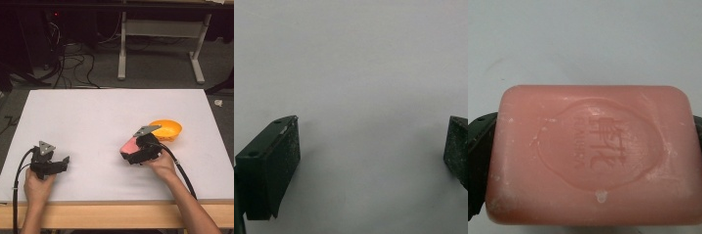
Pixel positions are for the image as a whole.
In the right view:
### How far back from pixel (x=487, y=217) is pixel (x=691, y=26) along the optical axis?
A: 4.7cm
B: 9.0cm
B

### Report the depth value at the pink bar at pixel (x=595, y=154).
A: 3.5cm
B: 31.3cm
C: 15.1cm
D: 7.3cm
D

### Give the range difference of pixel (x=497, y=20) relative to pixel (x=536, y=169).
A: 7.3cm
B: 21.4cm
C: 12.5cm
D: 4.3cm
C

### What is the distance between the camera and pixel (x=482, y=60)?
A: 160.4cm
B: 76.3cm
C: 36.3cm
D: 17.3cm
D

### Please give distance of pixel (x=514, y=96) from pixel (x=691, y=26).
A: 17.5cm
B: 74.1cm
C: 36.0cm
A

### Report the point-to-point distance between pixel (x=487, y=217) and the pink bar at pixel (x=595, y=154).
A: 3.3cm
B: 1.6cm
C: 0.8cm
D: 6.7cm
D

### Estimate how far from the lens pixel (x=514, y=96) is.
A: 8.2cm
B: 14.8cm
A

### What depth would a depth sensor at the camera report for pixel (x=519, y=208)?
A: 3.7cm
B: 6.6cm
B

